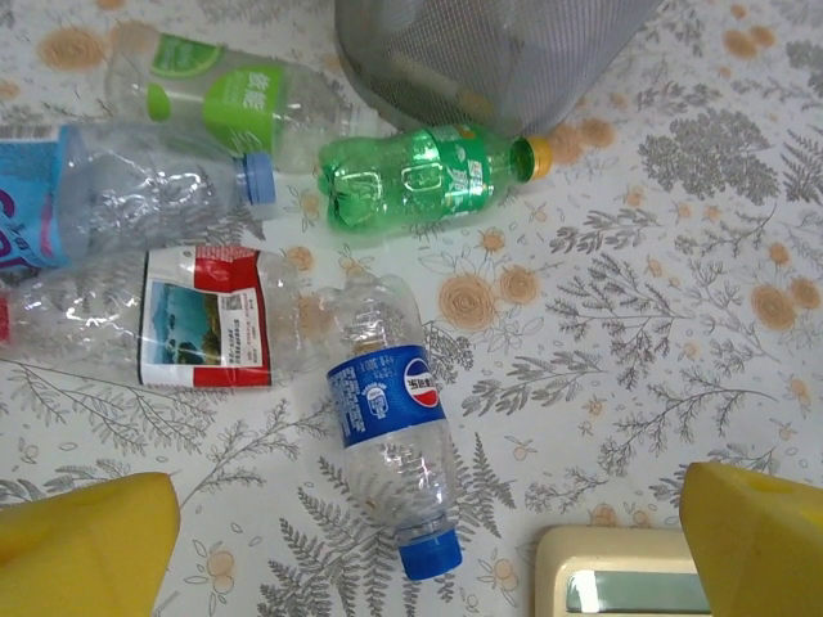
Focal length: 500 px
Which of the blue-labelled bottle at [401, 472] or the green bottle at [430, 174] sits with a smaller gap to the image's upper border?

The green bottle

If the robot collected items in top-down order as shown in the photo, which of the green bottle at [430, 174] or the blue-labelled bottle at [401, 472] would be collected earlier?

The green bottle

